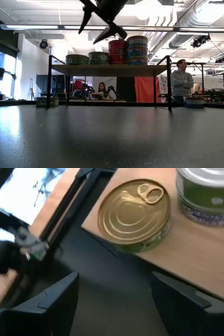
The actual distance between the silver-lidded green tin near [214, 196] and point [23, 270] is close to 437 millimeters.
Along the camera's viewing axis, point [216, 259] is 153 millimeters out.
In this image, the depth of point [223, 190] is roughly 116 millimeters.
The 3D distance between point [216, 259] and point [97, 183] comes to 428 millimeters.
